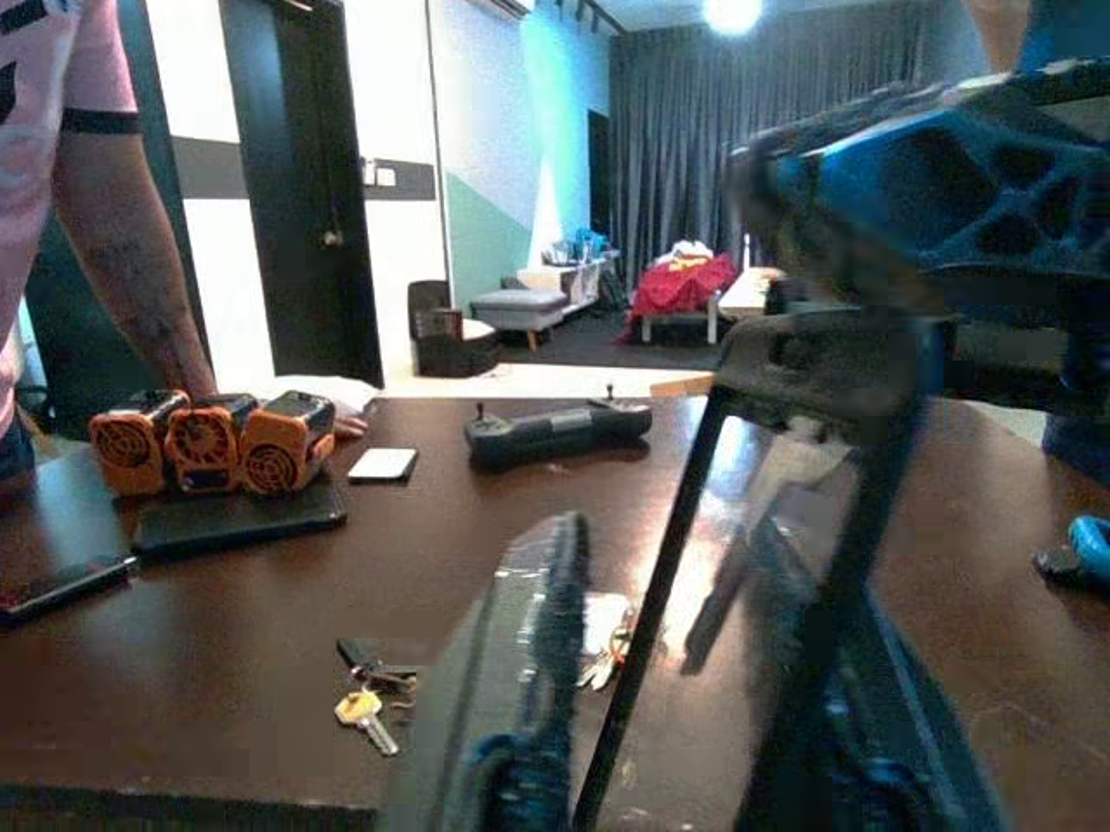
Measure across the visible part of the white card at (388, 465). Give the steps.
Physical size: about 5.7 cm
Endpoints: (354, 465), (411, 465)
Size in the image = 411 - 354 = 57 px
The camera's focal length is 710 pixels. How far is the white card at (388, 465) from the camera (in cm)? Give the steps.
Distance from the camera = focal length * physical size / size in the image = 710 * 5.7 / 57 = 71.0 cm
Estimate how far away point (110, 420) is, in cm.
62.2
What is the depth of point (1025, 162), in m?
0.07
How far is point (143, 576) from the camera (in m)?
0.51
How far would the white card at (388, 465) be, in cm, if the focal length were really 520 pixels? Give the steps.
Distance from the camera = focal length * physical size / size in the image = 520 * 5.7 / 57 = 52.0 cm
